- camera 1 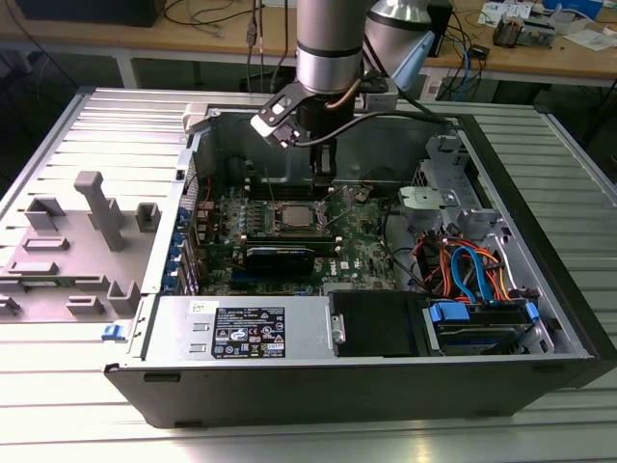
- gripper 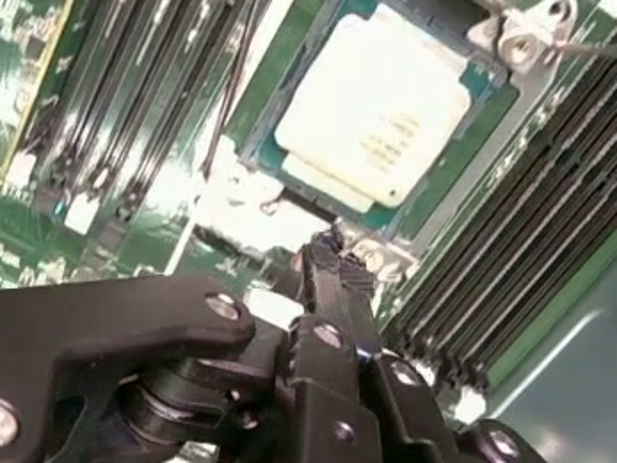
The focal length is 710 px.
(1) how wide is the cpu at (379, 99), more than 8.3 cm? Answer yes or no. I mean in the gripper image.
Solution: no
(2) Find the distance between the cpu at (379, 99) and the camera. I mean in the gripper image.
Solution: around 18.7 cm
